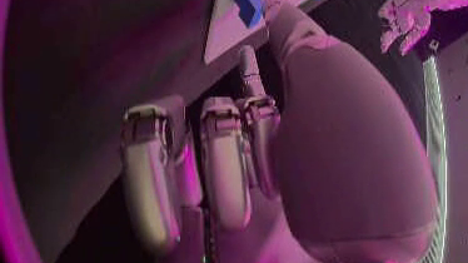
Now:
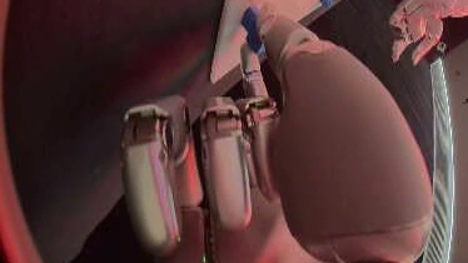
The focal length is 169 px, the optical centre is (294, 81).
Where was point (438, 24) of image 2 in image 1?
[426, 16]
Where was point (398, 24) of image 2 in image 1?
[386, 15]
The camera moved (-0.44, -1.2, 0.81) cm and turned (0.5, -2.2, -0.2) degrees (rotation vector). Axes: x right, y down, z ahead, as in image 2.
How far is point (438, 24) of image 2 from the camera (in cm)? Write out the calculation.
In image 1: (426, 16)
Lens distortion: too large to triangulate
Depth: about 28.8 cm
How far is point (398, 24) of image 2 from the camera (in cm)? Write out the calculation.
In image 1: (386, 15)
Lens distortion: too large to triangulate
Depth: about 34.2 cm
